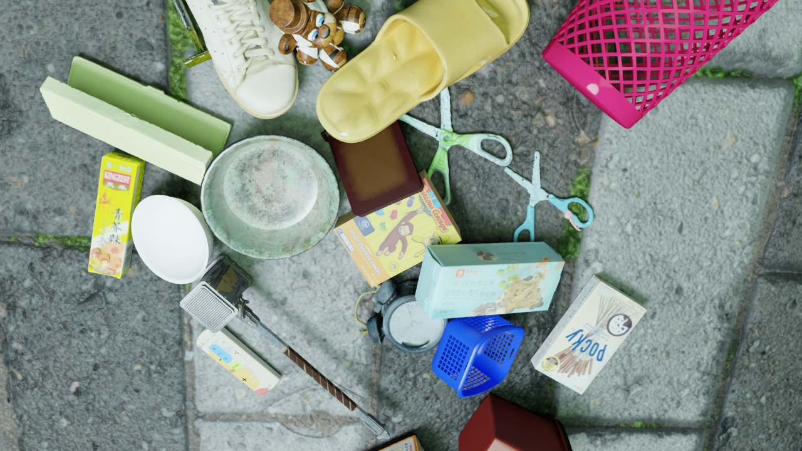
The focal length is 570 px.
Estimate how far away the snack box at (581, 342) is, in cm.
77.6
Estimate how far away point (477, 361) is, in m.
0.700
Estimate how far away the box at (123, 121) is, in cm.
65.2
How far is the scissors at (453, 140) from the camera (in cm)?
69.5
